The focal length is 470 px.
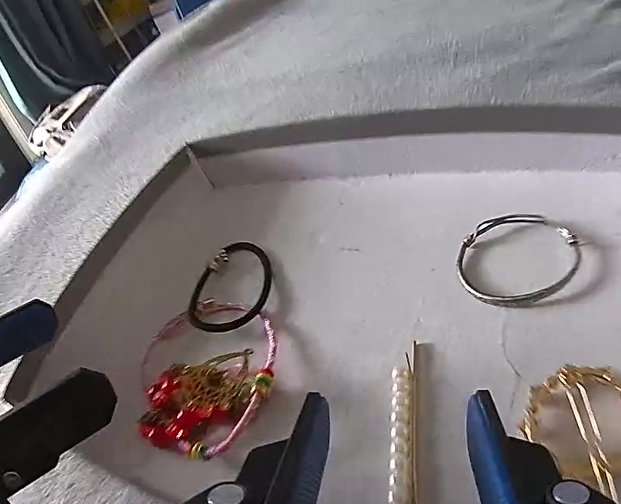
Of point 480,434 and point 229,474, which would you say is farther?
point 229,474

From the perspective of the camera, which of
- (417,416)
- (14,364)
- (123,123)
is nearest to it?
(417,416)

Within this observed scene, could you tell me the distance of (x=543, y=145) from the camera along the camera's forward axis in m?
0.20

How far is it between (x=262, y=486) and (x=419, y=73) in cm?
33.4

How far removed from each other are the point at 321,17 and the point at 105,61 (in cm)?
171.1

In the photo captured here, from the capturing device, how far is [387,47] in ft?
1.33

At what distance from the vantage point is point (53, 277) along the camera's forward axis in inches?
12.35

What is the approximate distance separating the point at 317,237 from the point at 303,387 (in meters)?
0.08

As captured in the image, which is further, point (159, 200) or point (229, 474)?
point (159, 200)

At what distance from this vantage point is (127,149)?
428 millimetres

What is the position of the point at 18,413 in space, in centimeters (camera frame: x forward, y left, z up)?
(10.1, 7.8, -3.9)

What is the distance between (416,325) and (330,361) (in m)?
0.04

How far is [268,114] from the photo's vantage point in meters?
0.38

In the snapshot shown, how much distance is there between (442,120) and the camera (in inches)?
8.41

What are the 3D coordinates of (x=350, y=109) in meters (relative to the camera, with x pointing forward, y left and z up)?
(0.334, -0.027, 0.105)

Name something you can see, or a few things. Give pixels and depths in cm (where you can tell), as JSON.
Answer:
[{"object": "black hair tie", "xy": [235, 289]}, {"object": "pearl hair clip", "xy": [412, 442], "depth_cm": 14.0}, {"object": "silver bangle", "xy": [517, 268]}, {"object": "gold round clip", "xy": [583, 415], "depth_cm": 11.9}, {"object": "pink cord bracelet", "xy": [271, 342]}]

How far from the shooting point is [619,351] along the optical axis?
131 mm

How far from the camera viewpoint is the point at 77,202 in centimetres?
38.4
